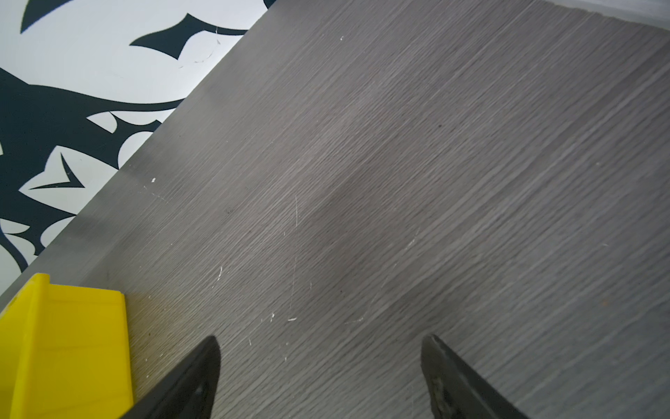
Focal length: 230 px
### Is it the bin at 72,337 or the spot at pixel 66,261 that's farther from the camera?
the spot at pixel 66,261

### Would you say the spot at pixel 291,198 sits under 30 centimeters away from the camera? (Y/N)
Y

### Looking at this photo, is the spot at pixel 279,104 or the spot at pixel 69,274 farther from where the picture was taken?
the spot at pixel 69,274

### From the bin at 72,337, how far is the spot at pixel 169,346?
7.7 centimeters

### Depth to the spot at pixel 262,256, please.
19.9 centimeters

### Is the spot at pixel 237,288 nearer than 12 centimeters to the camera or not? (Y/N)
N

### The spot at pixel 169,346 is how far from the camera?
21.0 centimeters

### Checking: how far is the spot at pixel 237,288 from the spot at pixel 69,274?
37.3 centimeters

